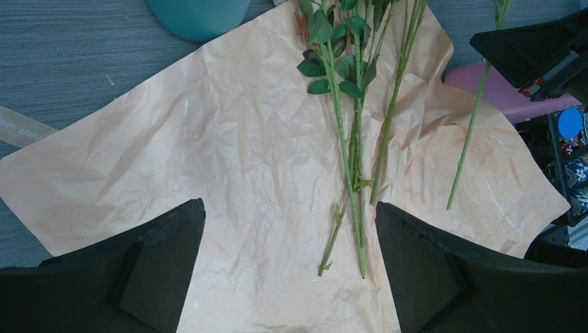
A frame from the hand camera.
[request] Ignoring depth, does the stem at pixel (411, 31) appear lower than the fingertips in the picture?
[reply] nope
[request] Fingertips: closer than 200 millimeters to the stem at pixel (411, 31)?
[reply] nope
